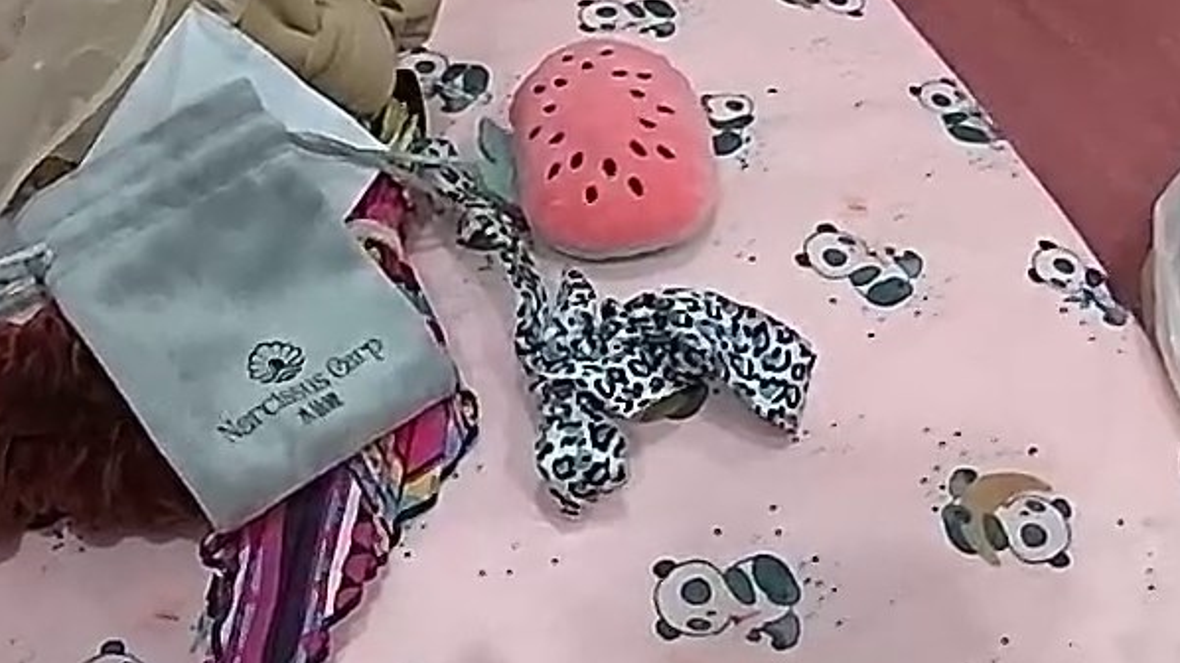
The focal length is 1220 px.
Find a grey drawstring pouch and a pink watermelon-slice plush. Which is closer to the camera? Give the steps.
Grey drawstring pouch: at (196, 255), depth ≈ 28.5 cm
Pink watermelon-slice plush: at (612, 156), depth ≈ 32.9 cm
Compare the depths: 28.5 < 32.9
Closer to the camera: grey drawstring pouch
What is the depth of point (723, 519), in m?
0.289
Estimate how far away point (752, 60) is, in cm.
40.3
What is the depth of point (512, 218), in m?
0.349
